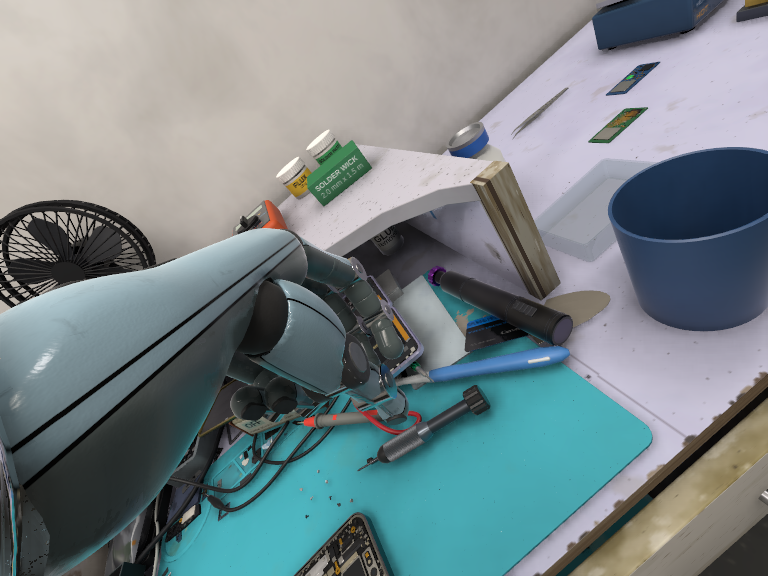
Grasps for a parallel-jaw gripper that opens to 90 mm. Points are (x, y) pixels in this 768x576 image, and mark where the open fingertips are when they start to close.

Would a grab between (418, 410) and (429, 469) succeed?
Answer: Yes

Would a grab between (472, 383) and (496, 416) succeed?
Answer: No

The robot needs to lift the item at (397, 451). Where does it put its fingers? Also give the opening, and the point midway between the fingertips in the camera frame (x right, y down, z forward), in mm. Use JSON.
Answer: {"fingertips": [[417, 418], [430, 458]], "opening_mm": 35, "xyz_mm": [31, 120, 264]}

